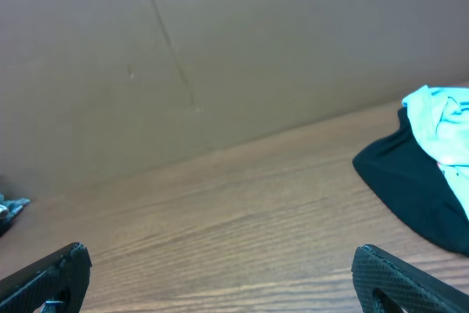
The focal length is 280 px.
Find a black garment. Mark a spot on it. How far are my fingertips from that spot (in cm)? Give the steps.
Where the fingertips would meet: pixel (220, 258), depth ~ 9.5 cm
Black garment: pixel (395, 168), depth ~ 37.3 cm
Forward = object depth - fingertip depth = 37.3 - 9.5 = 27.8 cm
Right of the fingertips ~ 23.3 cm
Down from the fingertips ~ -1.7 cm
Total distance = sqrt(forward**2 + right**2 + down**2) = sqrt(27.8**2 + 23.3**2 + (-1.7)**2) = 36.3 cm
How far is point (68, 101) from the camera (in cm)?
60.7
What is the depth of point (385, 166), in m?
0.384
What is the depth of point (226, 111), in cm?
60.2
